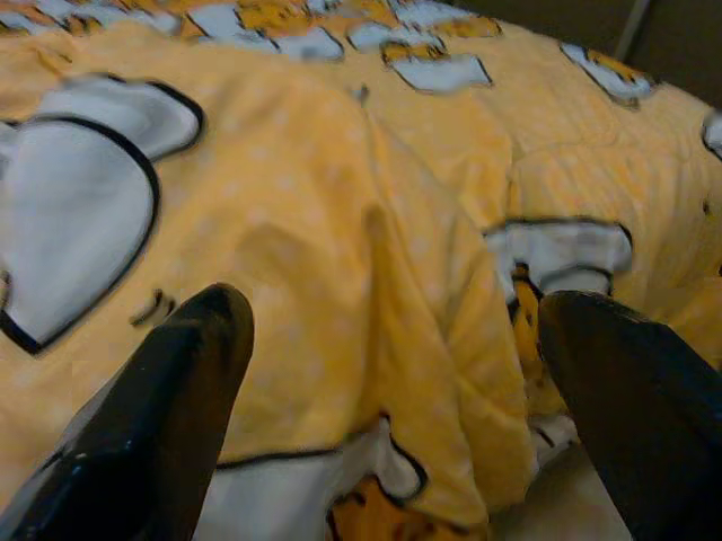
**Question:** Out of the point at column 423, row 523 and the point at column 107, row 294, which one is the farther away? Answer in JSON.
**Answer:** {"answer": "point at column 423, row 523"}

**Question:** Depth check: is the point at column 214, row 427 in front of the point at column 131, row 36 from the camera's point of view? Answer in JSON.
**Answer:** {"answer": true}

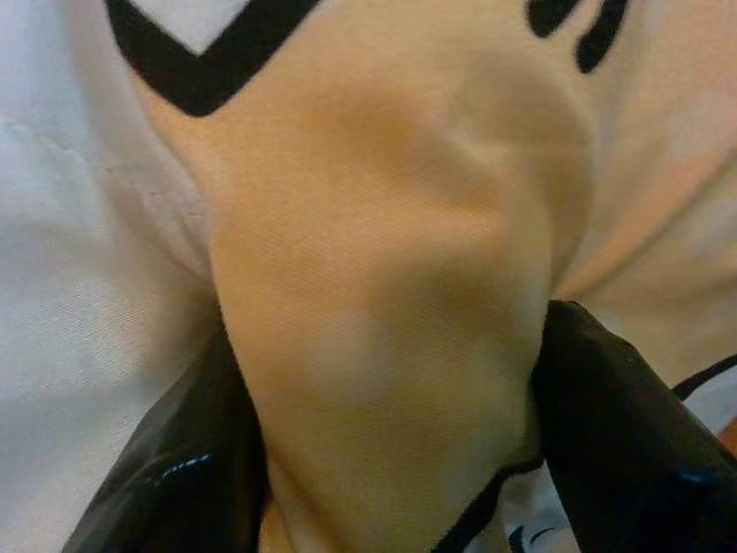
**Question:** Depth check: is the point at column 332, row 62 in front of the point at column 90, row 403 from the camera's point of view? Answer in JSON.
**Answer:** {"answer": true}

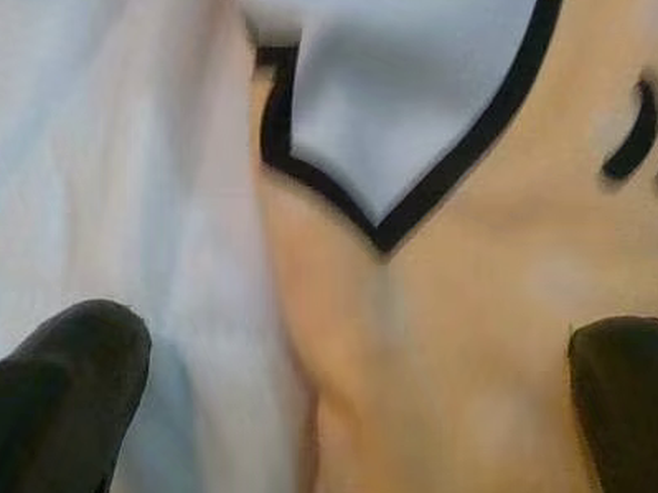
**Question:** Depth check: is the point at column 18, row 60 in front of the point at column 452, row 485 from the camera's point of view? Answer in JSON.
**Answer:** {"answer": false}

